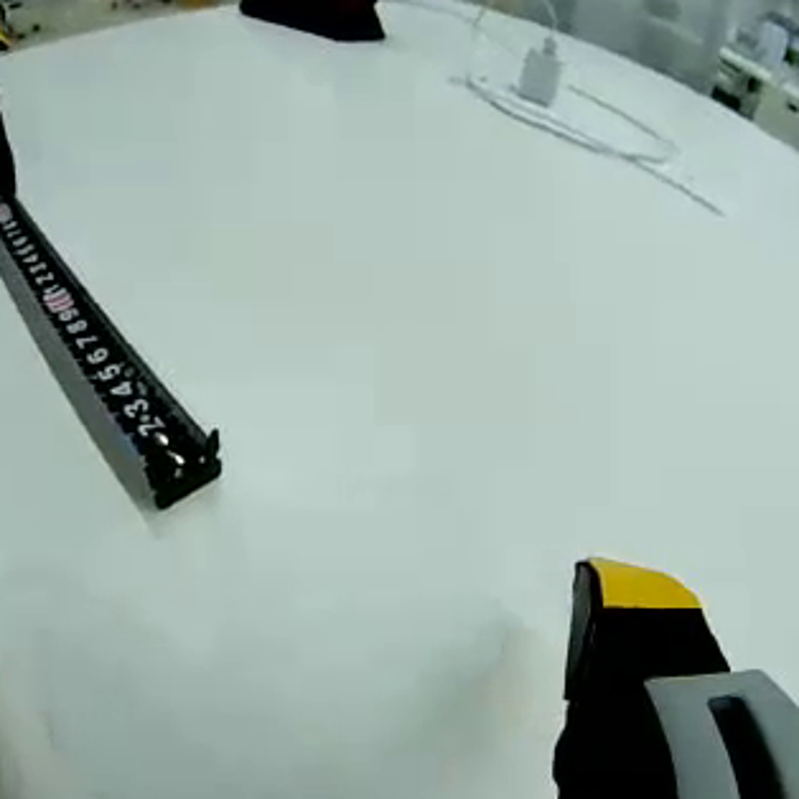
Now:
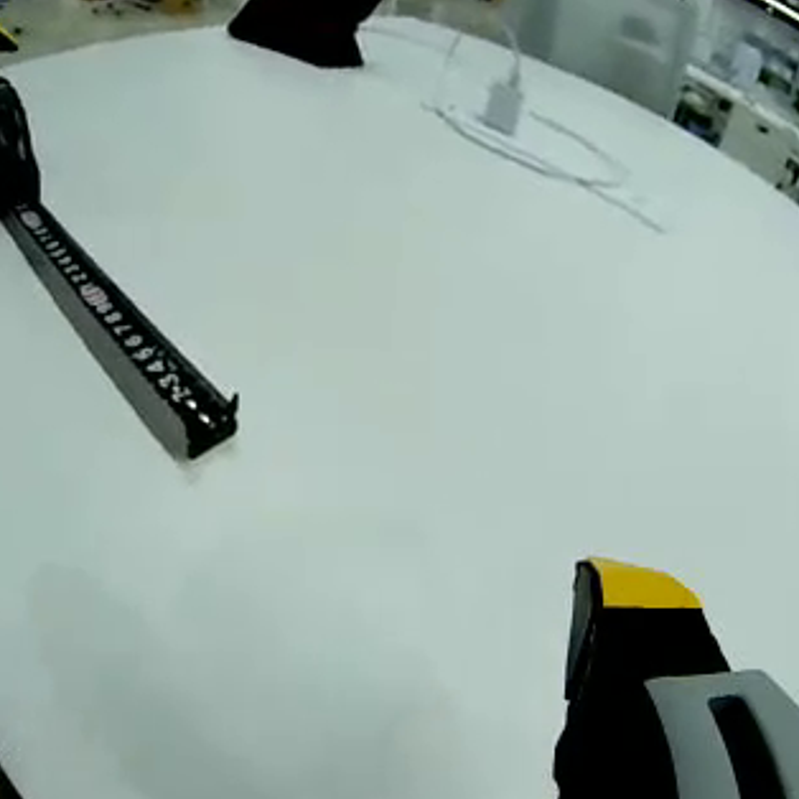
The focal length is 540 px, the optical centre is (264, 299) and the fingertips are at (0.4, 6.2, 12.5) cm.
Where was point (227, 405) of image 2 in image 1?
[206, 442]
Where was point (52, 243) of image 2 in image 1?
[20, 238]
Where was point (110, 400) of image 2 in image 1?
[70, 430]
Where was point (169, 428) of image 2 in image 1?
[133, 472]
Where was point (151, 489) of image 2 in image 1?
[117, 536]
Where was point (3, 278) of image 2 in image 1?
out of view
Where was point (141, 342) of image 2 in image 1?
[106, 357]
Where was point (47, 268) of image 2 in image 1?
[10, 269]
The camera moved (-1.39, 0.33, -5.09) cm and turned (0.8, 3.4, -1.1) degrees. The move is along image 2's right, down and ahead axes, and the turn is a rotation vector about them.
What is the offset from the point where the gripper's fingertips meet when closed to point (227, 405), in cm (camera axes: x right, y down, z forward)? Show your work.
Same point in image 1: (206, 442)
Lens distortion: small
Corrected for the turn = (206, 442) rotated by (-0.8, -3.4, 1.1) degrees = (170, 450)
Disparity in x = 170 - 227 = -57 px
Pixels from centre = 170 - 264 = -94 px
Depth = (focal length * move right - pixels from centre * move ahead) / disparity = (540 * (-1.39) - (-94) * (-5.09)) / (-57) = (-750.6 - 478.46) / (-57) = -1229.06 / (-57) = 21.6 cm
Right of the camera = (x - centre x) * depth / focal length = (227 - 264) * 21.6 / 540 = -1.5 cm
Down from the camera = (y - centre y) * depth / focal length = (405 - 299) * 21.6 / 540 = 4.2 cm
Offset = (right, down, depth) - fingertips = (-1.5, 4.2, 21.6) - (0.4, 6.2, 12.5) = (-1.9, -2.0, 9.1) cm
Is that point where the fingertips would close? no
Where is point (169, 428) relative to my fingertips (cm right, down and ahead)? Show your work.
Same point in image 1: (133, 472)
Lens distortion: small
Corrected for the turn = (133, 472) rotated by (-0.8, -3.4, 1.1) degrees = (94, 480)
Disparity in x = 94 - 169 = -75 px
Pixels from centre = 94 - 264 = -170 px
Depth = (focal length * move right - pixels from centre * move ahead) / disparity = (540 * (-1.39) - (-170) * (-5.09)) / (-75) = (-750.6 - 865.3) / (-75) = -1615.9 / (-75) = 21.5 cm
Right of the camera ~ -3.9 cm
Down from the camera ~ 5.3 cm
Offset = (right, down, depth) - fingertips = (-3.9, 5.3, 21.5) - (0.4, 6.2, 12.5) = (-4.3, -0.9, 9.0) cm
Is that point where the fingertips would close? no
